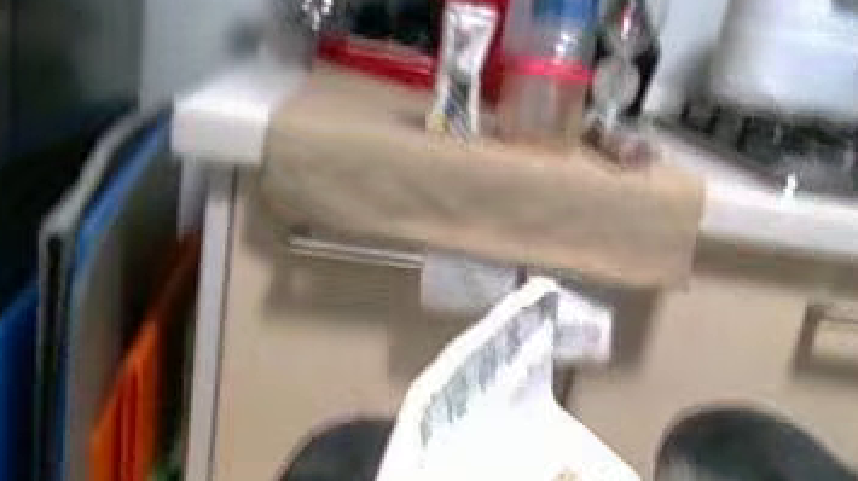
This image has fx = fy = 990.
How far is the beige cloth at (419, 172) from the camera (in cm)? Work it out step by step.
Actual span ≈ 33.4 cm
Opposite edges: (269, 135), (694, 241)
Apparent span = √((694 - 269)² + (241 - 135)²) = 438 px
Depth = focal length × actual span / apparent span = 990 × 33.4 / 438 = 75.5 cm
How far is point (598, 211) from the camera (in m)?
0.758
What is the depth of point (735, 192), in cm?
82.0
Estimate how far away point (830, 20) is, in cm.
102.7
